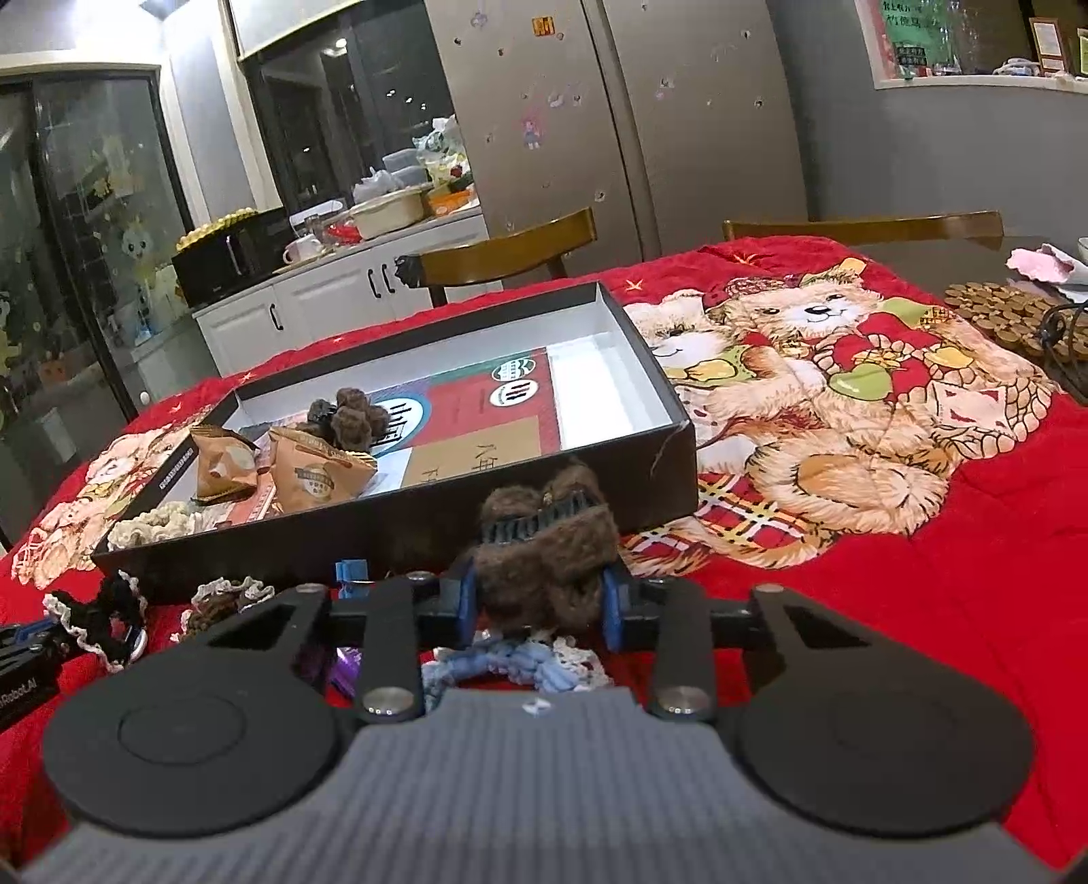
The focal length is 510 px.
If the rule is 'grab the brown fuzzy hair clip at 549,541 unless it is closer to the camera than the brown snack packet at 311,474', should the brown fuzzy hair clip at 549,541 be grabbed?
=> No.
To tow the brown snack packet at 311,474 further from the centre of the photo, which side of it should the rope be tied to, left or right?
=> Left.
If the photo is rotated 180 degrees, on which side of the brown snack packet at 311,474 does the brown fuzzy hair clip at 549,541 appear, right or left?
=> Left.
Would the brown snack packet at 311,474 lead if the brown snack packet at 311,474 and the brown fuzzy hair clip at 549,541 got reeled in toward the camera together?
=> No.
